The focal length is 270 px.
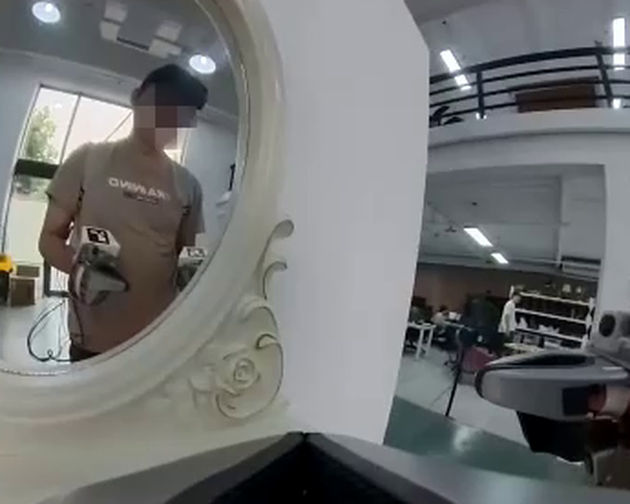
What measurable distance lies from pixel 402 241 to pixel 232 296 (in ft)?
2.074

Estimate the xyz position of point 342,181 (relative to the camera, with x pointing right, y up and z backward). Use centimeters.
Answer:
(5.7, 14.7, -57.8)

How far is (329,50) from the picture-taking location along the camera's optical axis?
53.1 cm

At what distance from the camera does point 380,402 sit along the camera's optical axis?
824 millimetres

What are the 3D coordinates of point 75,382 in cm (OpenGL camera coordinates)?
(-24.5, -12.3, -20.3)

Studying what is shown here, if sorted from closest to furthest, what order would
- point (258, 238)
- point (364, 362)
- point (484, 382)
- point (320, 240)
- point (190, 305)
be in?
1. point (484, 382)
2. point (190, 305)
3. point (258, 238)
4. point (320, 240)
5. point (364, 362)

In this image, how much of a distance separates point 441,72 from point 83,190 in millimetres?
3590

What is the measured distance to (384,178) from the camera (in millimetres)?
725

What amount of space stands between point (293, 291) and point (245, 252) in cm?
17.1

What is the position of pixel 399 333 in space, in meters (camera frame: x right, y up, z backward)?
(0.284, -0.265, -0.876)

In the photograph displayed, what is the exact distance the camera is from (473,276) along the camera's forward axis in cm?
502.9

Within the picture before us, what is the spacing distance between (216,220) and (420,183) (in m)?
0.789

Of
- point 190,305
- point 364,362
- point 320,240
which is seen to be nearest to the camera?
point 190,305

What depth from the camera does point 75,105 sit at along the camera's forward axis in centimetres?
25.4

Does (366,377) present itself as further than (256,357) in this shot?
Yes

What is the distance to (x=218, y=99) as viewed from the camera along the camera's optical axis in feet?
1.179

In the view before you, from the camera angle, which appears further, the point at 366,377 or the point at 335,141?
the point at 366,377

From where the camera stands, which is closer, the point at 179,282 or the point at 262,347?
the point at 179,282

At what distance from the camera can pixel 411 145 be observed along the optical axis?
0.862 meters

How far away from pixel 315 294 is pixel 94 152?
1.382 ft

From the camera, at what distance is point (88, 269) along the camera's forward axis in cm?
25.4

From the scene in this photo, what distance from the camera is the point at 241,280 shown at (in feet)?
1.114

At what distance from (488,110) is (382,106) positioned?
278.6 cm
